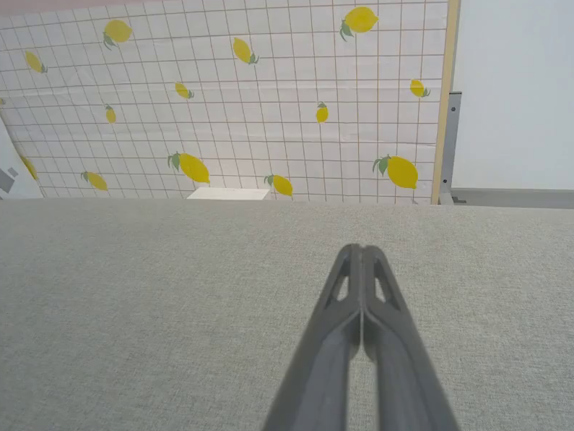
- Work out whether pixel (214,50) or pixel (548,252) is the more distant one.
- Pixel (214,50).
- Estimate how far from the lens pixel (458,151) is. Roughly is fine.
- 97 cm.
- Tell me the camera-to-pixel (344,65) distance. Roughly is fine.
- 81 cm.
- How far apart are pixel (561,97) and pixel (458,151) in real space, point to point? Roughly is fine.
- 29 cm.
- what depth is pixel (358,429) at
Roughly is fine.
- 19 cm.
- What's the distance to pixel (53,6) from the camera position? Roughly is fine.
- 94 cm.
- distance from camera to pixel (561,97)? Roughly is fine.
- 82 cm.
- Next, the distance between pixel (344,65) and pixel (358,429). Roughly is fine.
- 78 cm.
